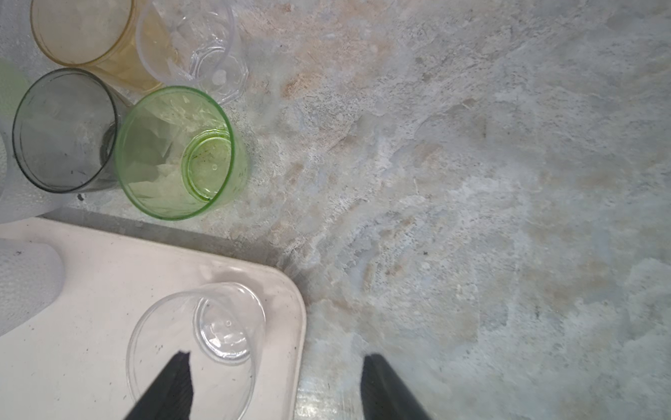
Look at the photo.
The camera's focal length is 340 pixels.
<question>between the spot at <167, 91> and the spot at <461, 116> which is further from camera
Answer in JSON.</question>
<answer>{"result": "spot at <461, 116>"}</answer>
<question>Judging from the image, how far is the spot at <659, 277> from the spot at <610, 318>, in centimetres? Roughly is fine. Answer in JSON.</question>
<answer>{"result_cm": 4}</answer>
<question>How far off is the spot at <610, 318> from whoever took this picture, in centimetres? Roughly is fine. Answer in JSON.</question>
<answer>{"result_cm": 26}</answer>
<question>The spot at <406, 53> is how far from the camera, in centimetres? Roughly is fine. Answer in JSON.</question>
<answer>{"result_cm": 26}</answer>
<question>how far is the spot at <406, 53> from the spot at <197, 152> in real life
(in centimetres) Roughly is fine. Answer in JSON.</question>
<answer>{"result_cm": 18}</answer>
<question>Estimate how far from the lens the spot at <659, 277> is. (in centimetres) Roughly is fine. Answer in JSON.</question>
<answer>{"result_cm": 26}</answer>
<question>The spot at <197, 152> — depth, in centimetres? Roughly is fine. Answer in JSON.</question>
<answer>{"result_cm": 26}</answer>
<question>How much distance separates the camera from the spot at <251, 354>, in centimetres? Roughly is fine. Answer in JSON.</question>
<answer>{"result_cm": 25}</answer>
